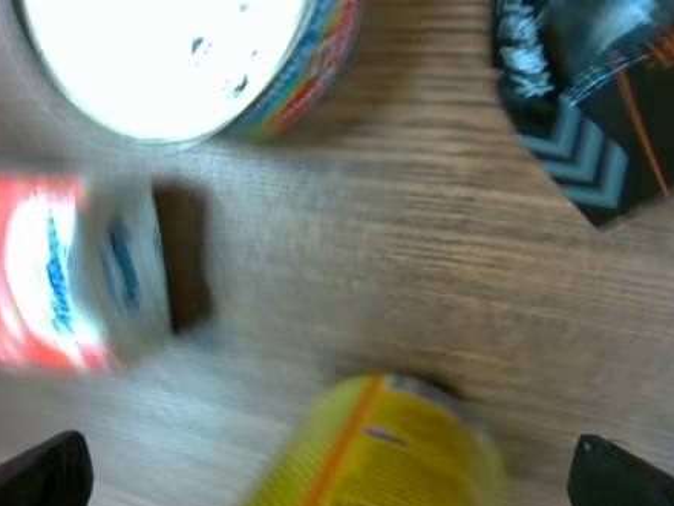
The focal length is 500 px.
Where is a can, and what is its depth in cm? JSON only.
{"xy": [173, 69], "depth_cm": 10.3}
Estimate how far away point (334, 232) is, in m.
0.13
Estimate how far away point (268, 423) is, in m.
0.15
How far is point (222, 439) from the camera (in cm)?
15.9
